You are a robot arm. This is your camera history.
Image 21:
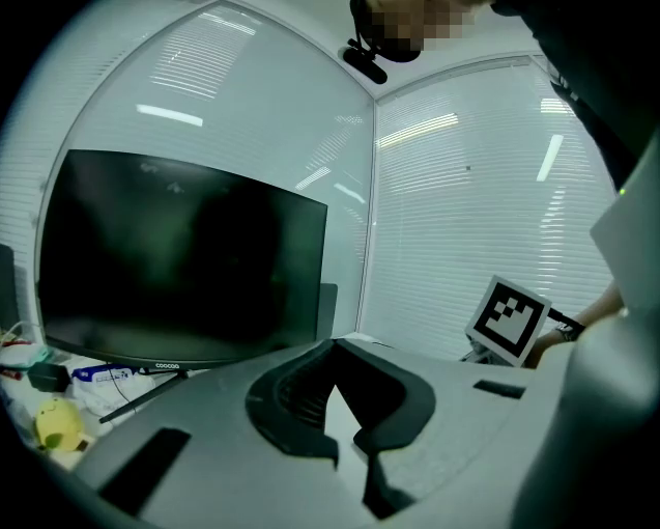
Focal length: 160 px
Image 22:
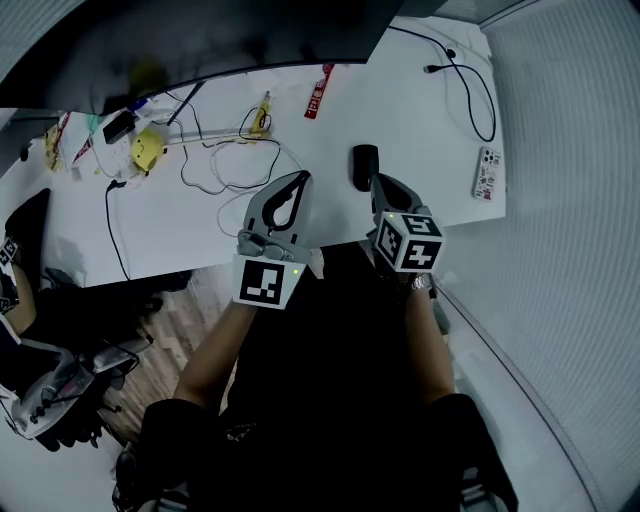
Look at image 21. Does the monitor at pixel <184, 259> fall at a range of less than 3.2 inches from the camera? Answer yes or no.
no
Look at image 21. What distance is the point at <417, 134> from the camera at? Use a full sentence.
From the lens, the point at <417, 134> is about 24.8 inches away.
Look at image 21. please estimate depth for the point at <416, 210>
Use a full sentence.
From the look of it, the point at <416, 210> is 25.5 inches from the camera.
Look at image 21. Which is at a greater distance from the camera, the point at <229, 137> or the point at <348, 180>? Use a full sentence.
Of the point at <229, 137> and the point at <348, 180>, the more distant from the viewpoint is the point at <348, 180>.
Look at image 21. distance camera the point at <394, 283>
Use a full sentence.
Looking through the camera, the point at <394, 283> is about 27.5 inches away.
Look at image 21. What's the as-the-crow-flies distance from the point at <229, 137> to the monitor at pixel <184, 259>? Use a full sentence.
A straight line from the point at <229, 137> to the monitor at pixel <184, 259> would be 16.3 inches long.
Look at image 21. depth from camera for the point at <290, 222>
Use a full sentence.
The distance from the camera to the point at <290, 222> is 12.5 inches.
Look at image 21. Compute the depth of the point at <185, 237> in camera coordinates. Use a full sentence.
The point at <185, 237> lies at roughly 7.9 inches from the camera.
